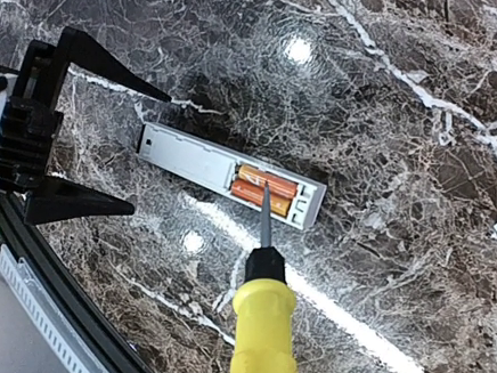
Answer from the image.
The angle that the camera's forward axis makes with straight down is 29°.
